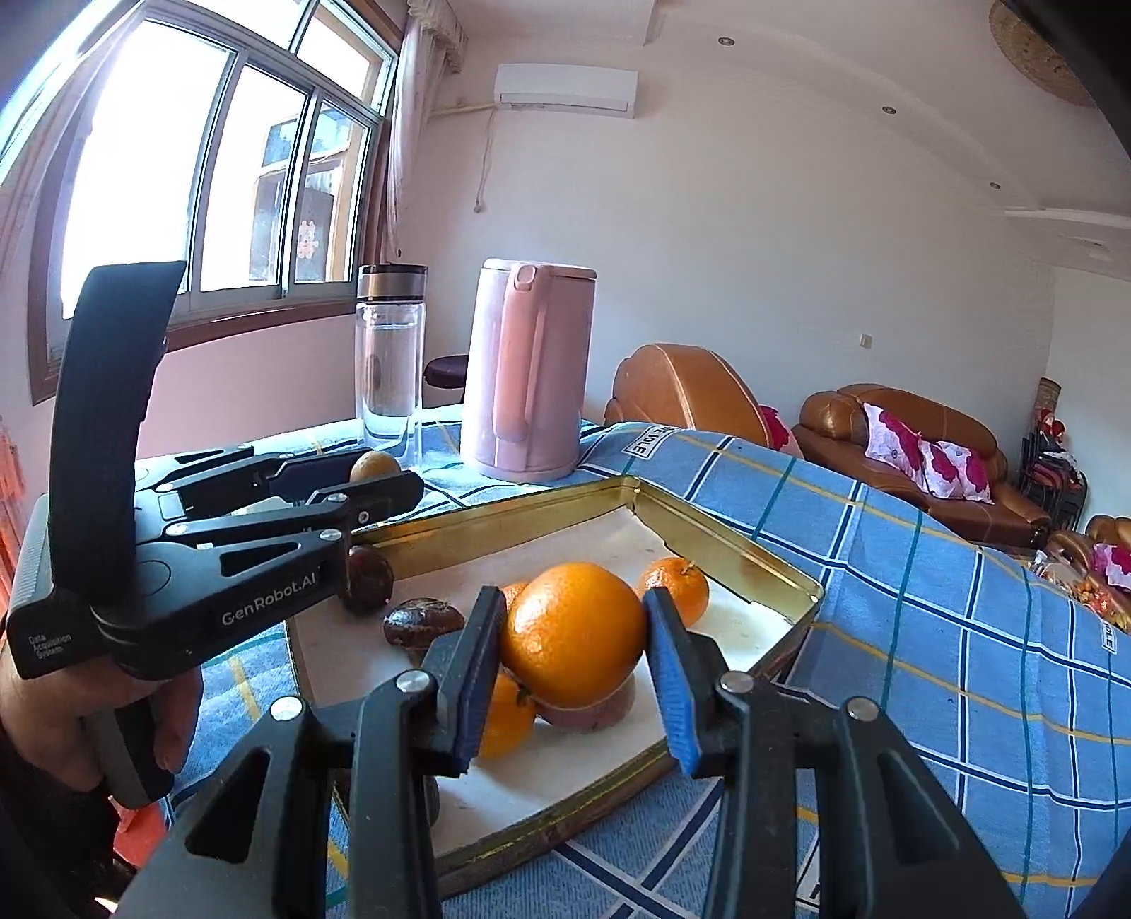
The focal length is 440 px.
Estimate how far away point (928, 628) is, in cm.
25.7
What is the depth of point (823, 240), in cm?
202.9
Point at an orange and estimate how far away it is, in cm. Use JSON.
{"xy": [575, 633], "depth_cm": 9.7}
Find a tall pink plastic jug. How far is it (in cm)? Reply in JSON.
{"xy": [528, 358], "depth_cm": 35.5}
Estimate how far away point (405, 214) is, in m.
1.908
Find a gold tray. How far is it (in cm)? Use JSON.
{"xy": [430, 543], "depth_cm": 27.7}
